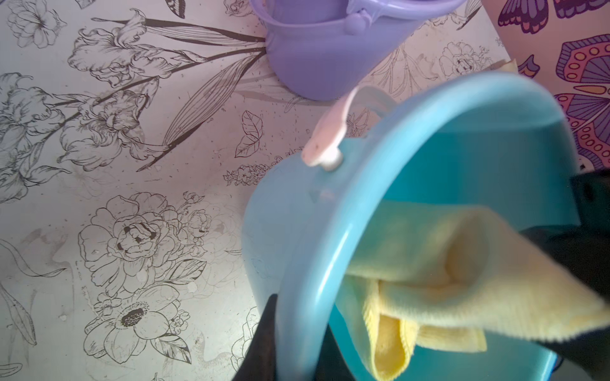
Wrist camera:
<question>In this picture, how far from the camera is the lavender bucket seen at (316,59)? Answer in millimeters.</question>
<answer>~244 millimeters.</answer>
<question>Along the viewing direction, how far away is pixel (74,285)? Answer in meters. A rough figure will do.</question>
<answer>~0.23 meters.</answer>
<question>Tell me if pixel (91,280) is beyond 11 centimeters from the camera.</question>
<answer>Yes.</answer>
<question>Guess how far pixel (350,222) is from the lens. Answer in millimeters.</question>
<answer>~61 millimeters.</answer>
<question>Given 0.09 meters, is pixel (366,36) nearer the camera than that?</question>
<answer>No.</answer>
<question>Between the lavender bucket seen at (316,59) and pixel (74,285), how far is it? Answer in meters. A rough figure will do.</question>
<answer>~0.36 meters.</answer>
